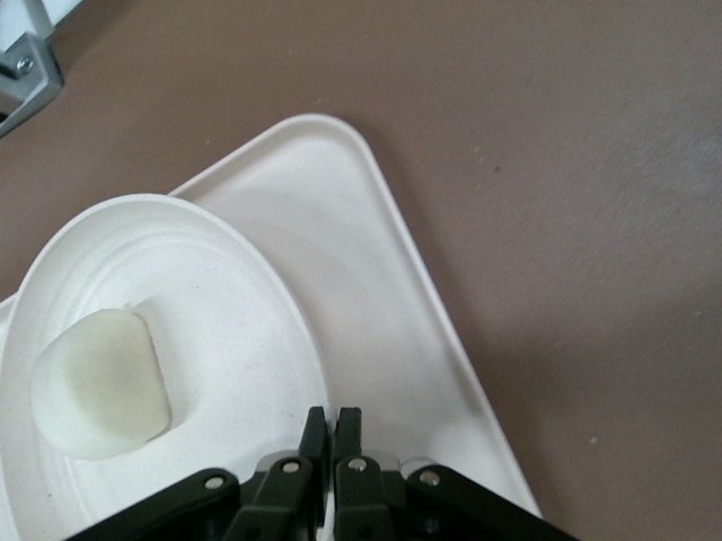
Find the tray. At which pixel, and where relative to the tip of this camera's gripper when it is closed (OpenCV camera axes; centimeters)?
[382,304], offset (1.9, -4.6, 2.3)

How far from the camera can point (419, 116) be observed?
7.40 inches

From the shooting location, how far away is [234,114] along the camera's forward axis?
219mm

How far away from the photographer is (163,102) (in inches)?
9.22

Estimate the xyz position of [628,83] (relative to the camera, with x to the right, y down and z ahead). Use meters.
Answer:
(0.100, -0.071, 0.163)

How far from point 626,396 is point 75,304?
0.829 feet

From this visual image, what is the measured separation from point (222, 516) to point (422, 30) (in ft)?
0.64

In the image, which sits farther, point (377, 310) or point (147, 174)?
point (147, 174)

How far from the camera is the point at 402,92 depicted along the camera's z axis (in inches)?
7.52

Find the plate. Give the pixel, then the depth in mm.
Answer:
[213,338], 204 mm

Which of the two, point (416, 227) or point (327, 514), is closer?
point (327, 514)

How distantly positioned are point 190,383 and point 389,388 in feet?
0.32

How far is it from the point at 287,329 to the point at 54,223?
0.554ft

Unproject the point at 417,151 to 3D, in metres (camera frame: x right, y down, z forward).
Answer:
(0.023, -0.052, 0.187)

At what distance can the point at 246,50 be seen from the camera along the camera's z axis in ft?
0.72

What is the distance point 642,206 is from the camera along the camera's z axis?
0.522ft

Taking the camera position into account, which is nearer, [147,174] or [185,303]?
[185,303]

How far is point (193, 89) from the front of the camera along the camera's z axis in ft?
0.75

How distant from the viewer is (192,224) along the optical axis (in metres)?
0.19

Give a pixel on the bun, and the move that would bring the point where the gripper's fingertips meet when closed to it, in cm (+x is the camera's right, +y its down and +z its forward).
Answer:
(99, 387), offset (-10.2, -1.0, 2.1)
